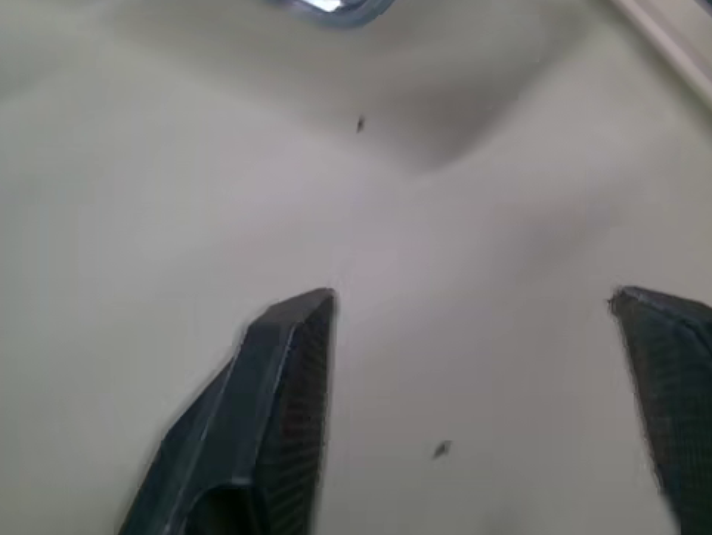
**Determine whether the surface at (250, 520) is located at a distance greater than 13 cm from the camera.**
no

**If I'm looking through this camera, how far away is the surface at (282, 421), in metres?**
approximately 0.068 m

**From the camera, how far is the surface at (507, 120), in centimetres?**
approximately 26.1 cm

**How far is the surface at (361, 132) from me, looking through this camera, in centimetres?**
approximately 26.2 cm

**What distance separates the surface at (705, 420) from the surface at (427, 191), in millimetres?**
approximately 179 mm

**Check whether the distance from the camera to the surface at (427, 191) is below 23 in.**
yes

